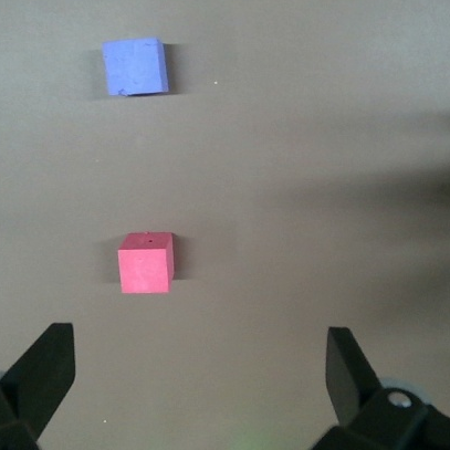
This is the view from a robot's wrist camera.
the pinkish-red cube at (147, 268) left-right offset from the jaws: 9.0 cm left
tool-frame planar end effector move to the purple-blue cube at (134, 62): 9.4 cm left, 17.5 cm up
the pinkish-red cube at (147, 268) ahead of fingertips along the tool axis: 36.4 cm
